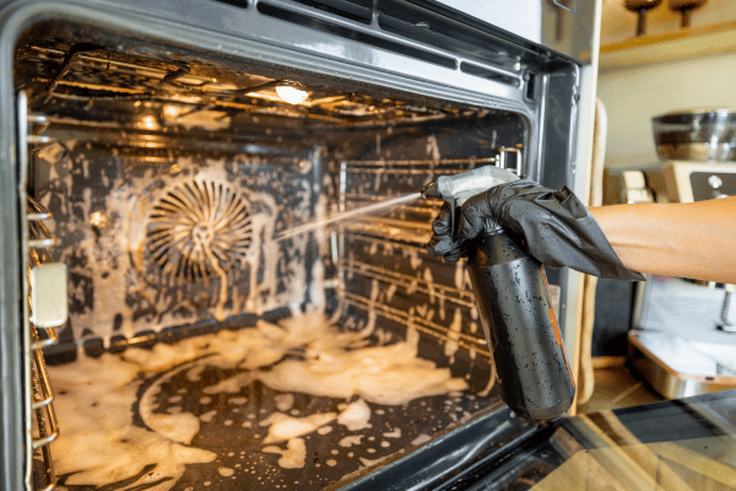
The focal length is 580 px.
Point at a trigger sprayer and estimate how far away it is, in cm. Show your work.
Position in the image: (513, 306)
Edge pixels: (464, 173), (552, 416)
Apparent size = √((552 − 464)² + (416 − 173)²) = 258 px
Real size ≈ 23.8 cm
Distance = focal length × real size / apparent size = 580 × 23.8 / 258 = 53.5 cm
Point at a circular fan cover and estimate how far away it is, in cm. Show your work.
Position in the image: (199, 230)
Edge pixels: (150, 255), (247, 204)
Apparent size = √((247 − 150)² + (255 − 204)²) = 110 px
Real size ≈ 18.0 cm
Distance = focal length × real size / apparent size = 580 × 18.0 / 110 = 94.9 cm
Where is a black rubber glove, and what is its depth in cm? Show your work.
Position in the image: (535, 228)
Edge pixels: (442, 211), (643, 278)
Apparent size = √((643 − 442)² + (278 − 211)²) = 212 px
Real size ≈ 18.8 cm
Distance = focal length × real size / apparent size = 580 × 18.8 / 212 = 51.4 cm
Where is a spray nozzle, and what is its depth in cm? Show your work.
Position in the image: (466, 188)
Edge pixels: (423, 197), (510, 171)
Apparent size = √((510 − 423)² + (197 − 171)²) = 91 px
Real size ≈ 8.9 cm
Distance = focal length × real size / apparent size = 580 × 8.9 / 91 = 56.7 cm
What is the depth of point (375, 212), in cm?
101.7
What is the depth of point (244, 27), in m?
0.44
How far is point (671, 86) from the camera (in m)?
1.15
